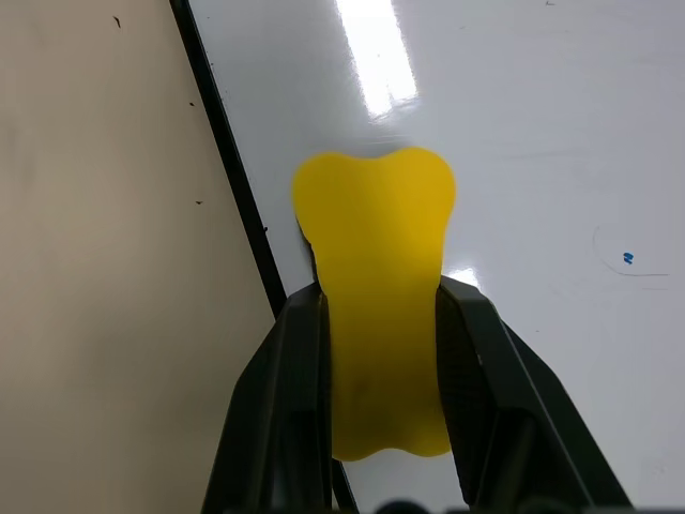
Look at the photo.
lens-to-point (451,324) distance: 0.081 m
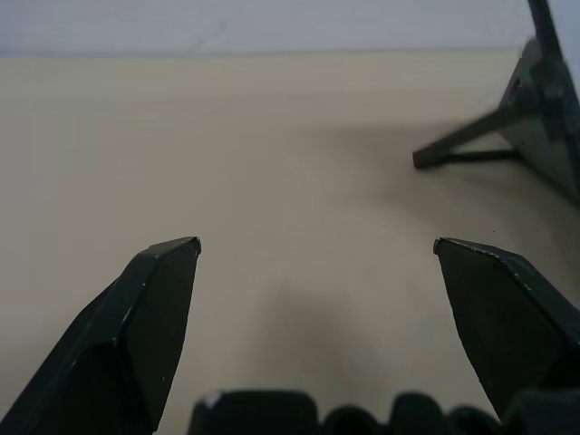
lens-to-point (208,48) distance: 0.404 m
